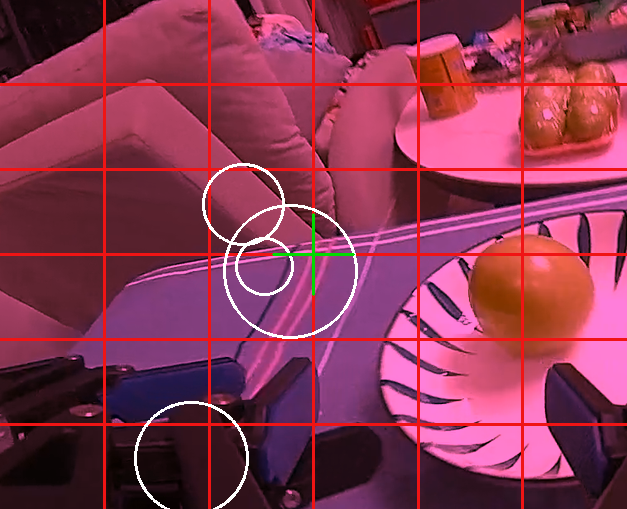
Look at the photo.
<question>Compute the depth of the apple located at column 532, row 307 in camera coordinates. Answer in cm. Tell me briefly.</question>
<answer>It's roughly 26.5 cm from the lens.</answer>
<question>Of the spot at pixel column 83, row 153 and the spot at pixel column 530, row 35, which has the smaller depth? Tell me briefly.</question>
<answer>It's the spot at pixel column 83, row 153.</answer>
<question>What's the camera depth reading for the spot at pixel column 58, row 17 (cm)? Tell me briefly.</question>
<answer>It's about 166.7 cm away.</answer>
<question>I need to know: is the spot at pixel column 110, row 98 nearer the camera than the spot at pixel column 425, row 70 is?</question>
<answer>yes</answer>
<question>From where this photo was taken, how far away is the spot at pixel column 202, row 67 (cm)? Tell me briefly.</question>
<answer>Looks like 64.7 cm.</answer>
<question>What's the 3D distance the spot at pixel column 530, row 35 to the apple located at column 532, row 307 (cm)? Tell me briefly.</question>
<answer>About 94.0 cm.</answer>
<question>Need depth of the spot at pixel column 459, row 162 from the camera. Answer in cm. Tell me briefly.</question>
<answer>Close to 80.3 cm.</answer>
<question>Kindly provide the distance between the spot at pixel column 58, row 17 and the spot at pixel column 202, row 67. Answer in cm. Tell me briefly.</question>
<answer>132.2 cm</answer>
